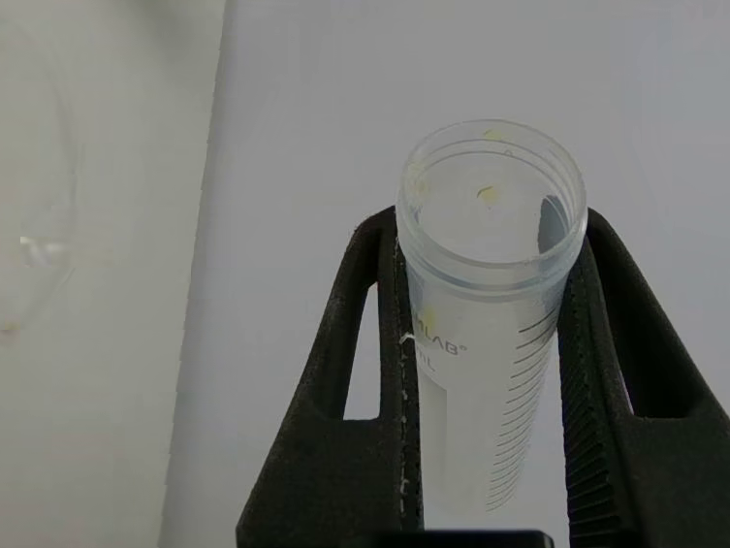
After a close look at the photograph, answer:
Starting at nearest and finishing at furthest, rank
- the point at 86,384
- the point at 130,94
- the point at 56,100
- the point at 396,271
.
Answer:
the point at 396,271
the point at 56,100
the point at 86,384
the point at 130,94

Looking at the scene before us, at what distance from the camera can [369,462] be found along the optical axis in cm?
10.3

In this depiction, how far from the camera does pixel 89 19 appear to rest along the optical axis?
31.9 centimetres

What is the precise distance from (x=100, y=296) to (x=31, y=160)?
0.077m

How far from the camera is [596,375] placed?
115mm

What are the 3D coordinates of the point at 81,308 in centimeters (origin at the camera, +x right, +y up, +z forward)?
(-13.6, -1.7, 32.2)

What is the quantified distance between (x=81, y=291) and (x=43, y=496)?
0.094 meters

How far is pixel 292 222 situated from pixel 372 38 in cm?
13.2

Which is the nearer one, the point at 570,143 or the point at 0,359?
the point at 0,359

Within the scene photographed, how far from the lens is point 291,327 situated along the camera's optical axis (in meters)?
0.404

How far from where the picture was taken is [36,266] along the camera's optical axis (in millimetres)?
295

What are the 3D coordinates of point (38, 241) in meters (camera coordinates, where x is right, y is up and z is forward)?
(-0.144, 0.015, 0.295)

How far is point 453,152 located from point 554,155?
0.024 meters

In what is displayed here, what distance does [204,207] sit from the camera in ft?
1.417

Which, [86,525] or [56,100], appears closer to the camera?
[56,100]

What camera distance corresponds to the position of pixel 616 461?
0.323 feet

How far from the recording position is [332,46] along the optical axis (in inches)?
16.54
